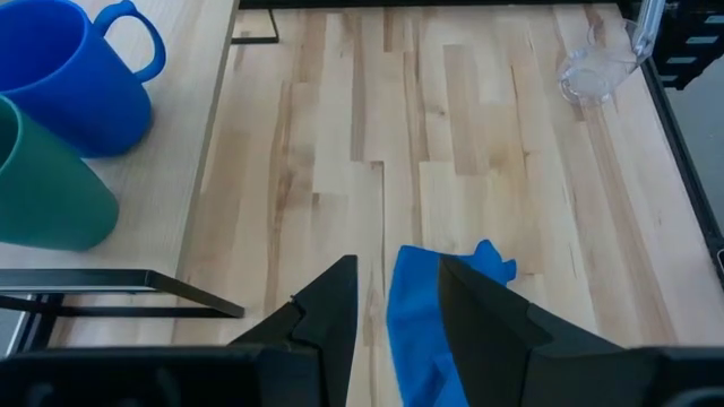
Input: quick check: the point at x=613, y=271 or the point at x=411, y=117 closer to cam?
Output: point at x=613, y=271
Input: Distance of the point at x=500, y=343 from the lens, in inches?
Output: 2.6
Input: Find the distance between the point at x=338, y=53 and the camera. [inches]
Output: 21.1
Input: What's the camera depth reading for the point at x=42, y=217, in inches?
Output: 8.6
Input: From where this photo was taken, how far away is the point at x=363, y=188, in inches?
Output: 17.7
Input: Range to the point at x=79, y=139, in inches?
Output: 10.5
Input: How much distance lies between the point at x=411, y=117 and the point at x=338, y=53, point to point, in inches?
Output: 6.0
